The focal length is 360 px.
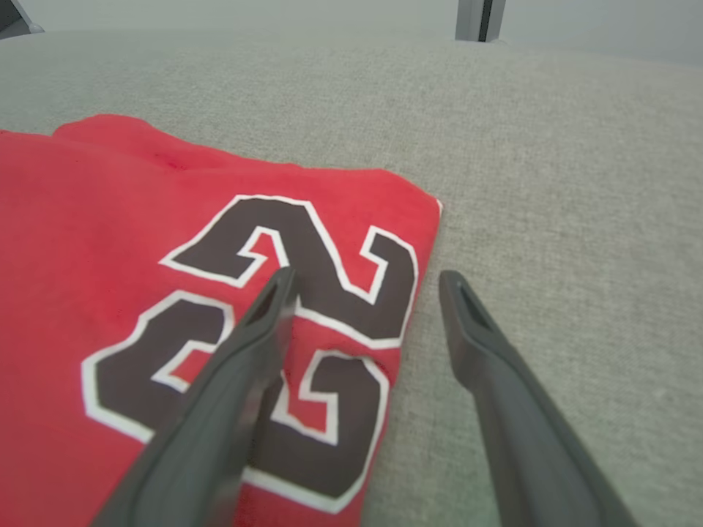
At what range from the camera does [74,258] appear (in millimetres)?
129

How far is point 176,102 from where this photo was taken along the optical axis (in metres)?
0.232

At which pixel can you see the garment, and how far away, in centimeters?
(88, 293), 11.9 centimeters

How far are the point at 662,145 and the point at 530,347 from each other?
140mm

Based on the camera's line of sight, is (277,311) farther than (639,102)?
No

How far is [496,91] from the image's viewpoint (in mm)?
210

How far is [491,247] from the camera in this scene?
0.452 ft

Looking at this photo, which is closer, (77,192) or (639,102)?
(77,192)

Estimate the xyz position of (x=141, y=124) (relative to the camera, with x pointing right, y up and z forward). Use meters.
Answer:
(-0.108, 0.071, 0.188)

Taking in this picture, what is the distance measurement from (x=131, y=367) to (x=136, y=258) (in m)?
0.042

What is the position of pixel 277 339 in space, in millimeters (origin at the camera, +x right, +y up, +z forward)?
(-17, -18, 86)

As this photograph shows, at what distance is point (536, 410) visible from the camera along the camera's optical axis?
0.213ft

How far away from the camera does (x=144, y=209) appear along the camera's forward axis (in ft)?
0.452

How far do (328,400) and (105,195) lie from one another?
121 millimetres

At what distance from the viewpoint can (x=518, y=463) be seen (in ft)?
0.195

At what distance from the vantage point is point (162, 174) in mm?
156

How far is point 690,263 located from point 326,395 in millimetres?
141
